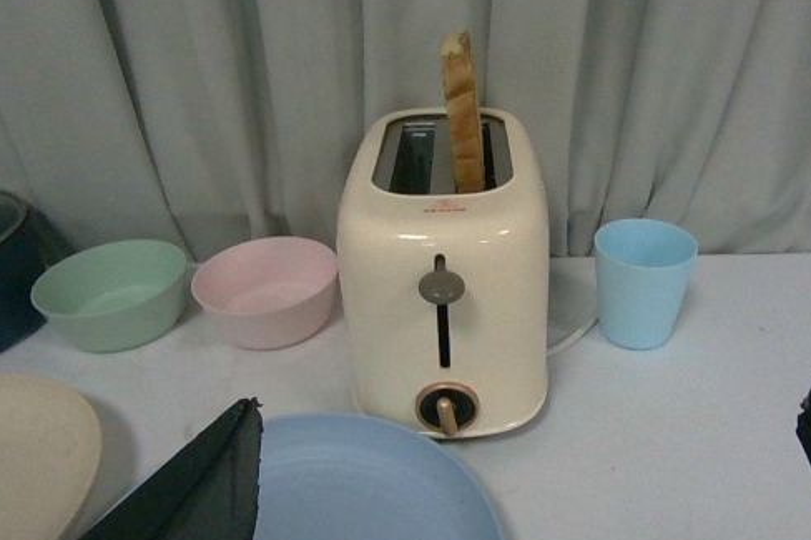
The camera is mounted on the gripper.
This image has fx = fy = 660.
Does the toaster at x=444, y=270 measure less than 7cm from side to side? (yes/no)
no
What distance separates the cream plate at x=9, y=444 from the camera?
43.7cm
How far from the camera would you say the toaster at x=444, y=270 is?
36.3cm
